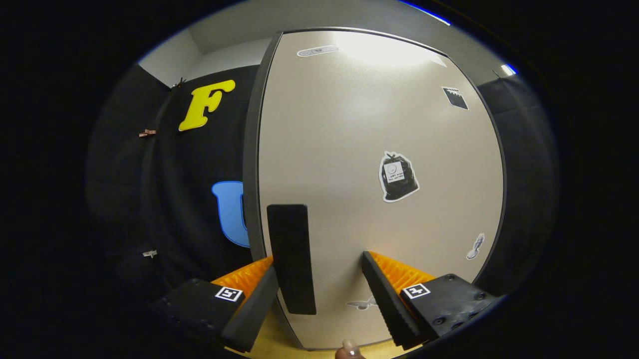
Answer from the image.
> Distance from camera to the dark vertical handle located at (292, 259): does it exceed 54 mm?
yep
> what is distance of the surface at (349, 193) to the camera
149 mm
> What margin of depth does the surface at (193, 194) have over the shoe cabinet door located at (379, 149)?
355 mm
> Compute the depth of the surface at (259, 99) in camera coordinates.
144 mm
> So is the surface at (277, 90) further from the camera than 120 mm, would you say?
yep
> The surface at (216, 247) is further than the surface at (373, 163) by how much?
359 mm
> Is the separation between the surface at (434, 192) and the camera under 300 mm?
yep
